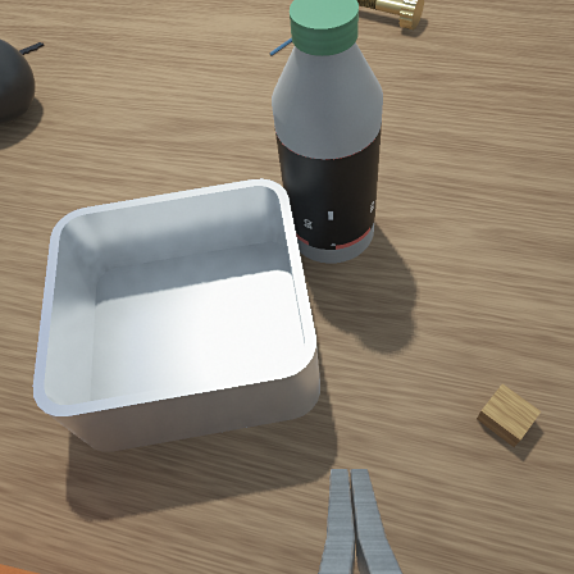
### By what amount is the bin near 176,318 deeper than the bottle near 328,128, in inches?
3.1 inches, approximately.

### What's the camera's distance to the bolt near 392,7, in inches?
The bolt near 392,7 sits about 18.3 inches away.

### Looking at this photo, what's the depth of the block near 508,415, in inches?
It's roughly 11.0 inches from the lens.

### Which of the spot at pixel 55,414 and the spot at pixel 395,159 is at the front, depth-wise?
The spot at pixel 55,414 is nearer the lens.

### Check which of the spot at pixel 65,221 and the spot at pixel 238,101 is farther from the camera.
The farther one is the spot at pixel 238,101.

